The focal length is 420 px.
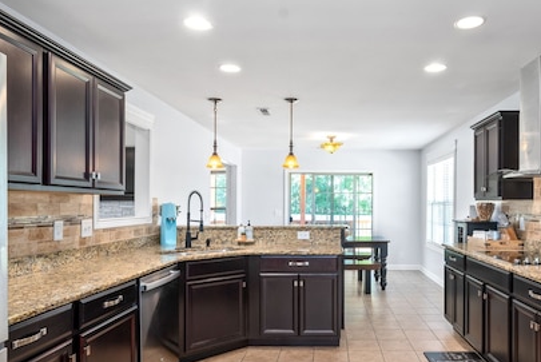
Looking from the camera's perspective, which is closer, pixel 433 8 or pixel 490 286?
pixel 433 8

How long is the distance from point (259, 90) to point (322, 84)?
0.67 metres

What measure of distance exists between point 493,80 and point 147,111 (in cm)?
336

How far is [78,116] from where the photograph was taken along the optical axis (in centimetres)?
275

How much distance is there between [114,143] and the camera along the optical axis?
319 cm

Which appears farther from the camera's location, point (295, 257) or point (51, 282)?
point (295, 257)

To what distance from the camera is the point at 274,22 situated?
271 cm

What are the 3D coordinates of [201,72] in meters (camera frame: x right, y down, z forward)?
(-0.57, -0.93, 3.83)

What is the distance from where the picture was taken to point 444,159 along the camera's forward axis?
21.9 feet

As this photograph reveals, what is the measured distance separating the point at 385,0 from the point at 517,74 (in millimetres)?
1878

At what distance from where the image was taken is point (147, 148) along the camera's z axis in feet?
14.5

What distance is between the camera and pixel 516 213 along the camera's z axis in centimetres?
408

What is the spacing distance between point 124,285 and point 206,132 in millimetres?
3955

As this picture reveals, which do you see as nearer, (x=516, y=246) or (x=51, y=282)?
(x=51, y=282)

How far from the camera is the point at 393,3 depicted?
237 cm

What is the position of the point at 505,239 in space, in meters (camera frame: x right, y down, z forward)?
(2.31, 0.57, 3.82)

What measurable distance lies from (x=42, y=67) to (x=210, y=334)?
2.31 m

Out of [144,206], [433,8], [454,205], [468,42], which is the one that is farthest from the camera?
[454,205]

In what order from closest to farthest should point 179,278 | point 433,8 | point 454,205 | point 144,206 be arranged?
point 433,8, point 179,278, point 144,206, point 454,205

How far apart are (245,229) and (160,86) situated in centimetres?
160

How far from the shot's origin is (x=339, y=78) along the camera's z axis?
381cm

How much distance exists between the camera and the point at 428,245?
7.57 meters

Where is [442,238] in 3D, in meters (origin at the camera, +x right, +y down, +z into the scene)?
(2.96, 0.98, 6.83)
